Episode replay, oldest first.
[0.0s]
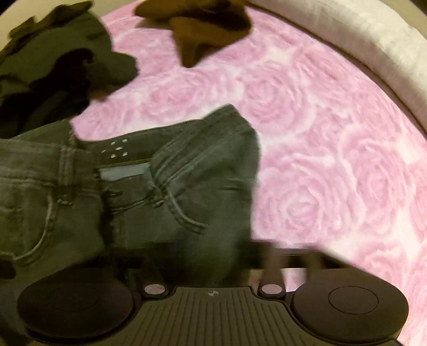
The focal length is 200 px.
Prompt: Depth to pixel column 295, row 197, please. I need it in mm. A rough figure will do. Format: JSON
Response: {"value_mm": 172}

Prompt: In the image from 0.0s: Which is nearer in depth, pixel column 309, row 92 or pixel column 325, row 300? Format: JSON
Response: {"value": "pixel column 325, row 300"}

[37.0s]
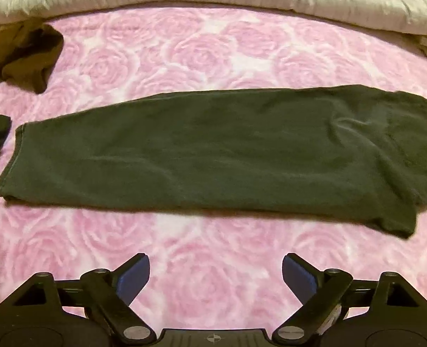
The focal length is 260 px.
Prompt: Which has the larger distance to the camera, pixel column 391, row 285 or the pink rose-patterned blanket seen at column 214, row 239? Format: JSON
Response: {"value": "pink rose-patterned blanket seen at column 214, row 239"}

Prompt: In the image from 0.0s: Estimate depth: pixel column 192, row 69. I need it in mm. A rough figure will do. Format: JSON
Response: {"value_mm": 241}

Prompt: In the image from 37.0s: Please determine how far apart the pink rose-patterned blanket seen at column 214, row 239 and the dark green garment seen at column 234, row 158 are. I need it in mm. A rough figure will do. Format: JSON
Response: {"value_mm": 109}

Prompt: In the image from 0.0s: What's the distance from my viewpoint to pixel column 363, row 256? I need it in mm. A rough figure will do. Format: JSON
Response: {"value_mm": 147}

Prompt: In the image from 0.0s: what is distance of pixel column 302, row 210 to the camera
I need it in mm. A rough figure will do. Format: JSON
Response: {"value_mm": 168}

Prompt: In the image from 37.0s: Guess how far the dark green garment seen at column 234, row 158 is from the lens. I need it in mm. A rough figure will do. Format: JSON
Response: {"value_mm": 341}

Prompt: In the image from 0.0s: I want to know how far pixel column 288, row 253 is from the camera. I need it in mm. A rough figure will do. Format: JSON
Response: {"value_mm": 83}

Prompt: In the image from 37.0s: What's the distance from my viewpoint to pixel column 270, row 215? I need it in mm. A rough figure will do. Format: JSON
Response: {"value_mm": 336}

